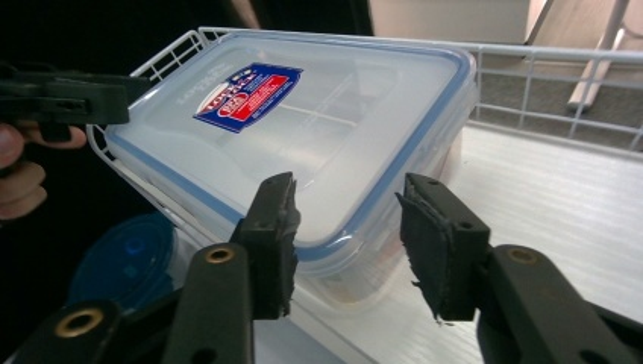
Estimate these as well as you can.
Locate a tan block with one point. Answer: I don't see any tan block in this image.
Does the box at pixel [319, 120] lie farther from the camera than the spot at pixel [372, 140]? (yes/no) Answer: Yes.
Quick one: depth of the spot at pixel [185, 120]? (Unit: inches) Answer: 7.4 inches.
